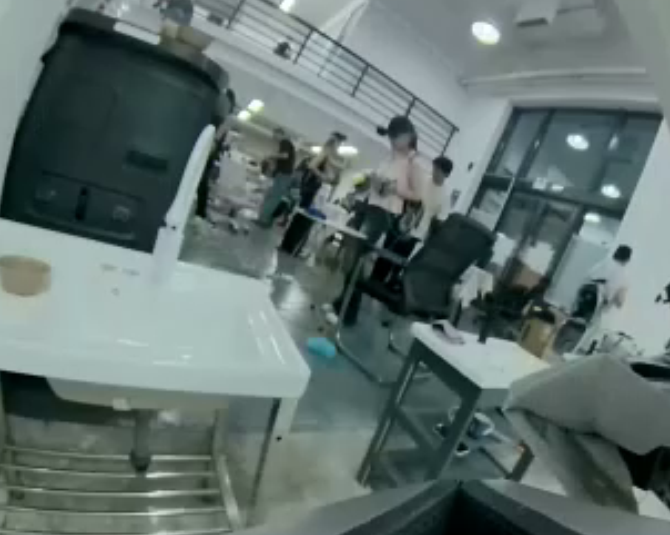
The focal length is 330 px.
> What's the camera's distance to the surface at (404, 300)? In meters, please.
roughly 1.688 meters
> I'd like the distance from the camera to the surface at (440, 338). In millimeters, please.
roughly 1145 millimeters
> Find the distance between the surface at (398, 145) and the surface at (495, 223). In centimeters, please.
roughly 428.3 centimeters
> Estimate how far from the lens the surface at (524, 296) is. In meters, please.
roughly 3.888 meters
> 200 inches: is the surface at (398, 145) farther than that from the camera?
no
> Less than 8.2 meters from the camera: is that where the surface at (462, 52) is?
yes
